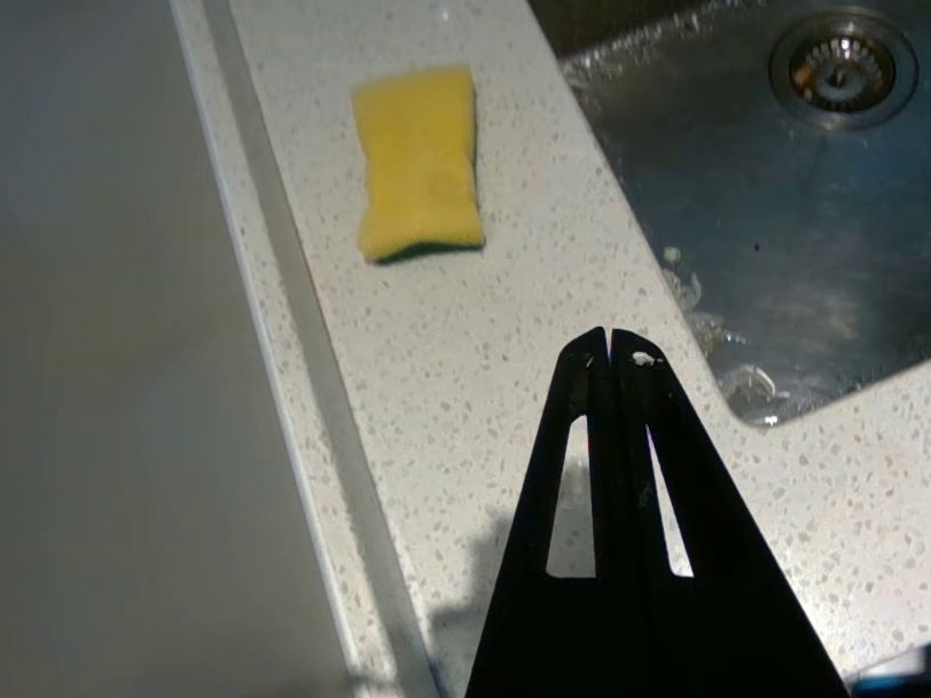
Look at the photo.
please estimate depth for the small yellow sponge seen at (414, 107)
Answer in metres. The small yellow sponge seen at (414, 107) sits about 0.354m away.
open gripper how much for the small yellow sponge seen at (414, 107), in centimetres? It's about 5.0cm across.
